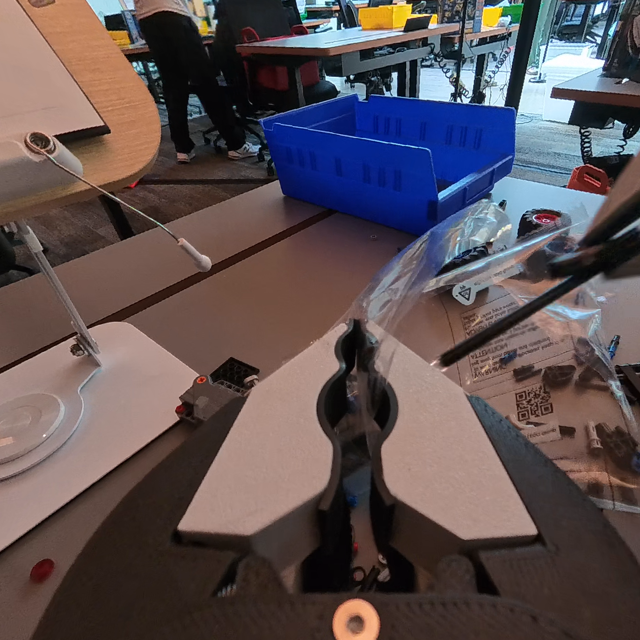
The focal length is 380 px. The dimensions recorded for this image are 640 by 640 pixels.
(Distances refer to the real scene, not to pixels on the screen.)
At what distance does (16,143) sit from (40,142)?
0.011 m

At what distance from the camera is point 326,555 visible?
0.620 feet

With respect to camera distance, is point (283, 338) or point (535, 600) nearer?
point (535, 600)

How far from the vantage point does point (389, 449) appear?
0.076 meters

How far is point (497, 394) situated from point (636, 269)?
6.1 centimetres

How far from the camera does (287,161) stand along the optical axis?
0.578 metres

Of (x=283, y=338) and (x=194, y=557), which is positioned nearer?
(x=194, y=557)

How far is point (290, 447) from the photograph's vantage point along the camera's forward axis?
0.079m

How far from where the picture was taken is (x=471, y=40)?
2818 millimetres

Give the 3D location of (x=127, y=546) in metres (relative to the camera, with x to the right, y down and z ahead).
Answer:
(-0.031, 0.038, 0.062)

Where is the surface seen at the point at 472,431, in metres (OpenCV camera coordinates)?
(0.035, 0.025, 0.079)

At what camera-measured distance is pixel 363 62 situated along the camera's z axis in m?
2.230

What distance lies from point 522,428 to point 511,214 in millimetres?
450

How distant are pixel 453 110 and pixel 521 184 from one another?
0.493 ft

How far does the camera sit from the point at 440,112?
1.920 ft

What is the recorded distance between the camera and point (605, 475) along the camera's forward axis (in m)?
0.190

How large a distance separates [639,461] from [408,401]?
217mm

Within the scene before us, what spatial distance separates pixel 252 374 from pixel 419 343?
0.214 meters

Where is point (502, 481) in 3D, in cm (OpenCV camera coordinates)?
(3.5, 3.2, 6.6)

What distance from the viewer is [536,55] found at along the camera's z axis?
442.9 cm
